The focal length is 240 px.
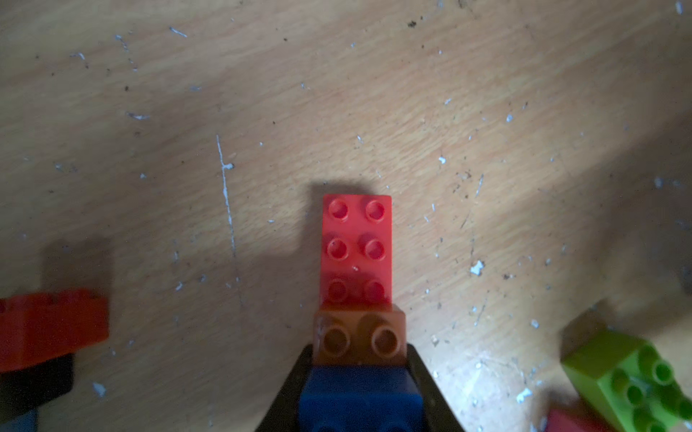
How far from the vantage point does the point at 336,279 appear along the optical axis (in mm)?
91

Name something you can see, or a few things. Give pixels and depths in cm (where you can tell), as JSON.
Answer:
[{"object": "bench", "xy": [486, 112], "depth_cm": 13.4}, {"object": "dark-blue brick", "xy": [359, 400]}, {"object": "orange brick", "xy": [360, 337]}, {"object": "long red brick", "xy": [356, 246], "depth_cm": 9.5}]

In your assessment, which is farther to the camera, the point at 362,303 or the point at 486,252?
the point at 486,252

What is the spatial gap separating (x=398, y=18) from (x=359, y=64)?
0.118ft

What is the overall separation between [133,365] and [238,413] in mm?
52

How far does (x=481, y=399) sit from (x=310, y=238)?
4.36 inches

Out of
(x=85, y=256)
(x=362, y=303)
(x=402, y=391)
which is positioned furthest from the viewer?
(x=85, y=256)

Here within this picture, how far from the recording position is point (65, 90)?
12.3 centimetres

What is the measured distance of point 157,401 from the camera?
4.32 inches

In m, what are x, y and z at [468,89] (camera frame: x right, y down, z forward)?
(0.063, -0.068, 0.135)

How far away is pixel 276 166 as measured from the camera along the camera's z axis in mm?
124

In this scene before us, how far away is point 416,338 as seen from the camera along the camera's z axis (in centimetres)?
11.9

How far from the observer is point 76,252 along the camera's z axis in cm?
11.5

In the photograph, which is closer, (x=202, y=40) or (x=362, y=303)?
(x=362, y=303)

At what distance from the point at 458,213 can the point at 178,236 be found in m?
0.14

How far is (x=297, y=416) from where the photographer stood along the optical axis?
0.06m

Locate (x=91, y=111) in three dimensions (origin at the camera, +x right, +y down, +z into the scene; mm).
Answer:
(-133, -51, 123)

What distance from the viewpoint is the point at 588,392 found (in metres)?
0.11
